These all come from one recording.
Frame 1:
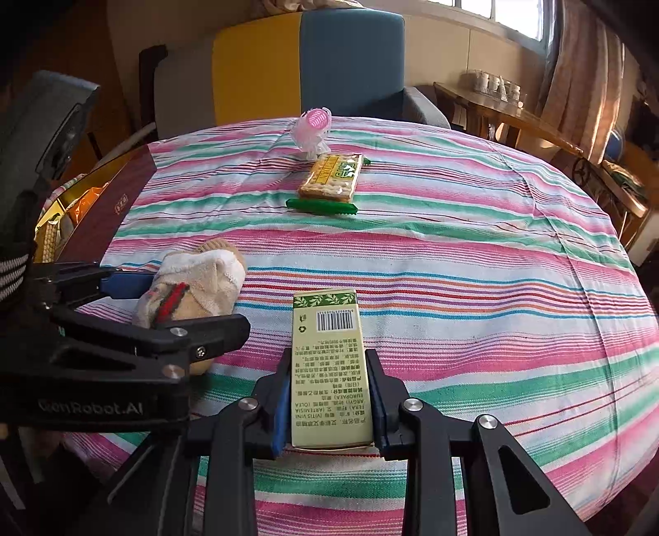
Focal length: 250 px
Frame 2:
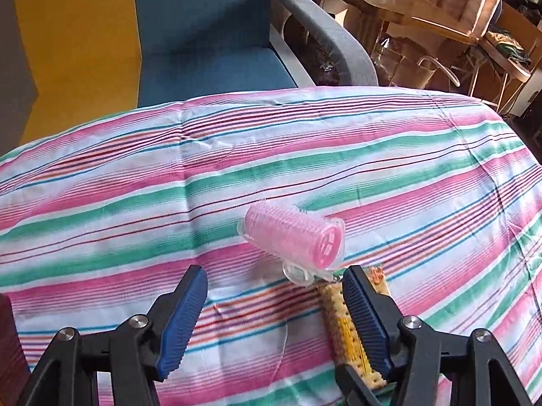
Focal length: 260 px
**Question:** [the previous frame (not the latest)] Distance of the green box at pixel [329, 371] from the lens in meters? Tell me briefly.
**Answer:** Roughly 0.093 meters.

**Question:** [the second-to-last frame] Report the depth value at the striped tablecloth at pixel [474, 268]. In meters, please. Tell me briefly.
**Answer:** Roughly 0.163 meters from the viewpoint.

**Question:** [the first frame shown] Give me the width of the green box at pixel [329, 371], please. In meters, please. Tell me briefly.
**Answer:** Close to 0.029 meters.

